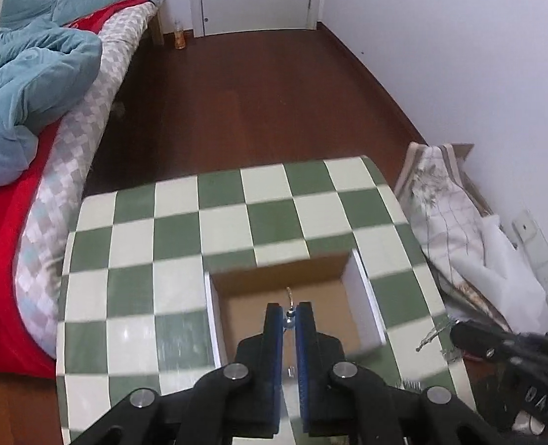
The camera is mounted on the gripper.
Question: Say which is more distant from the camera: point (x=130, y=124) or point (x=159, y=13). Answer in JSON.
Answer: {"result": "point (x=159, y=13)"}

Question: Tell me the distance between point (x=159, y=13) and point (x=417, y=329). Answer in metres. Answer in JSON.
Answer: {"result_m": 2.32}

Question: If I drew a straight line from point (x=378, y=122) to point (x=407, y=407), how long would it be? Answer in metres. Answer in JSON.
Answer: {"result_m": 1.50}

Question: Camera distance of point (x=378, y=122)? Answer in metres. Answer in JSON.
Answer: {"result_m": 1.37}

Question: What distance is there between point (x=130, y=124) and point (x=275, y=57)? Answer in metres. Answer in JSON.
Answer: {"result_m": 0.98}

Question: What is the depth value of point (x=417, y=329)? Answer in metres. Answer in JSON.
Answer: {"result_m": 0.37}

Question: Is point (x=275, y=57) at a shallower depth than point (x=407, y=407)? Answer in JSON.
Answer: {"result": false}

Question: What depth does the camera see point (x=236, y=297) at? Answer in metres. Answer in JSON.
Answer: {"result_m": 0.39}

